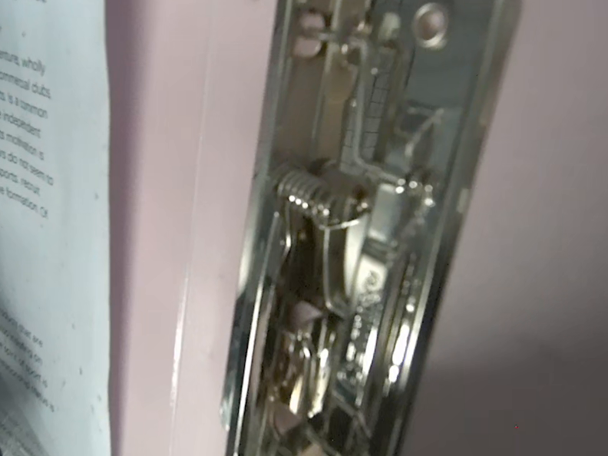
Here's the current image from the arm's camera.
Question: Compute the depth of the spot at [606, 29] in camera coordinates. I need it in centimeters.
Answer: 6.7cm

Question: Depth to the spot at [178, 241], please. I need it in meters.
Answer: 0.113m

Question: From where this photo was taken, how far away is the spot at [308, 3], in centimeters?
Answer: 8.2cm

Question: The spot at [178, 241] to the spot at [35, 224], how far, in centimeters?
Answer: 5.7cm

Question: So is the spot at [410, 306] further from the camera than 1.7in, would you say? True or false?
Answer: true

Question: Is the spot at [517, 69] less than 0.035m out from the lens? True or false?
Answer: false

